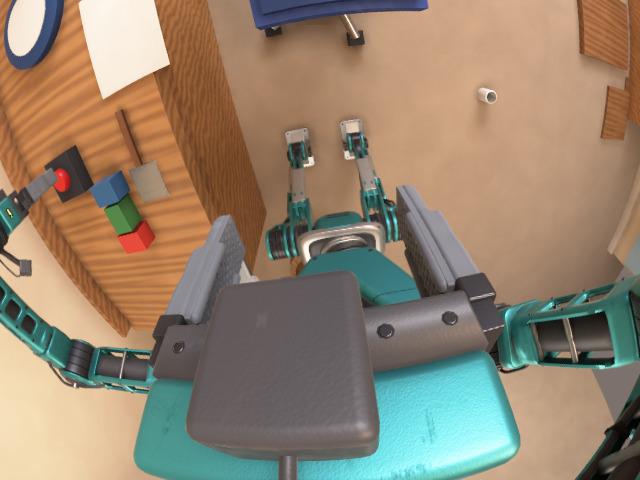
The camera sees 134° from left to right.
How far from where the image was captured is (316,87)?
1175 millimetres

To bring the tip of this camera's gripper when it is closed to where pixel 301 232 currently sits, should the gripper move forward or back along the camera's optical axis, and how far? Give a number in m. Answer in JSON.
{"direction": "forward", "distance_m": 0.536}

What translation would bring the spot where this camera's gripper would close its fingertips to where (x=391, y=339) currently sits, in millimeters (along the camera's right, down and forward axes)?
(21, 37, -94)

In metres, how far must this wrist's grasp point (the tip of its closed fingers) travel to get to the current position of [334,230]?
0.477

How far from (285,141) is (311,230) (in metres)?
0.821

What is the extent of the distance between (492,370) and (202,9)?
1.354m

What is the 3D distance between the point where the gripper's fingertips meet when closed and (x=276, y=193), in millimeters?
1412

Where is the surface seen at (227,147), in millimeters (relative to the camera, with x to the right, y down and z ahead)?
(-381, -381, 1040)

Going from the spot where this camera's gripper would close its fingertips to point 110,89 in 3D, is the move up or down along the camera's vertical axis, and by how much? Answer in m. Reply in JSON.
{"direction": "up", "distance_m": 0.359}

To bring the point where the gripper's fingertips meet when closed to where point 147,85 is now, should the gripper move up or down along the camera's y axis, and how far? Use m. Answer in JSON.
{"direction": "up", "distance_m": 0.348}

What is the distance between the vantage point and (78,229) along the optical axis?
70.9 centimetres

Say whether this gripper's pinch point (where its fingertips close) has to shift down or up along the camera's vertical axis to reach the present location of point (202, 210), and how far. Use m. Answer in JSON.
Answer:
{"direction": "up", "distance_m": 0.068}

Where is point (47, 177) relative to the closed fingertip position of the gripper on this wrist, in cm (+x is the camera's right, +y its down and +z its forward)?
(-46.1, -9.5, 13.4)

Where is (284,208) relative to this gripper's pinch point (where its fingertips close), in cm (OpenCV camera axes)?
(-20.5, -17.3, 142.9)

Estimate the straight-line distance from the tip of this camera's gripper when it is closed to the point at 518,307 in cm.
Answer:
31.8

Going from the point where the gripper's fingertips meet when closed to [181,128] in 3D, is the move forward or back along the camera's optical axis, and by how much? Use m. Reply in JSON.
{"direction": "forward", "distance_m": 0.440}

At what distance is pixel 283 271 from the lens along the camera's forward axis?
6.217ft

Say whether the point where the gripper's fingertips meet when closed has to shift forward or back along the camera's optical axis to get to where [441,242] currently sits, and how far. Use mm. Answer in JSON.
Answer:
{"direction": "back", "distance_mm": 56}

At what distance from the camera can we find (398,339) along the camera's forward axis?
0.064 m

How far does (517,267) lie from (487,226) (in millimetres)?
705
